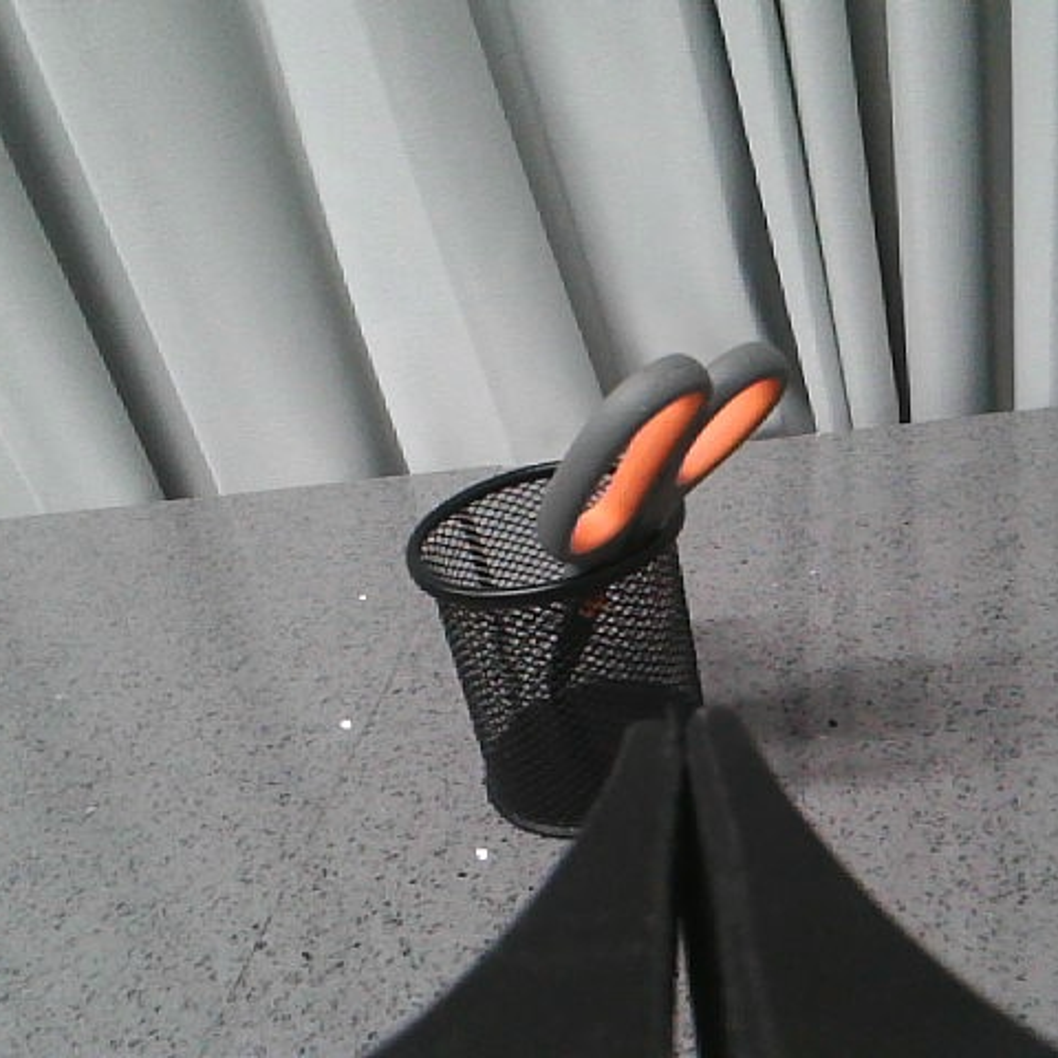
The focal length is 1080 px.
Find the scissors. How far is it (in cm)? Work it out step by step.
Position in the image: (675, 417)
Edges: (549, 552), (747, 344)
Size in the image = sqrt((747 - 549)^2 + (552 - 344)^2) = 287 px
Physical size ≈ 7.5 cm
Depth = focal length * physical size / size in the image = 1080 * 7.5 / 287 = 28.2 cm
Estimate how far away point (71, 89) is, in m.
0.549
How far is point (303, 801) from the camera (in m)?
0.387
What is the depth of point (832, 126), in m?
0.538
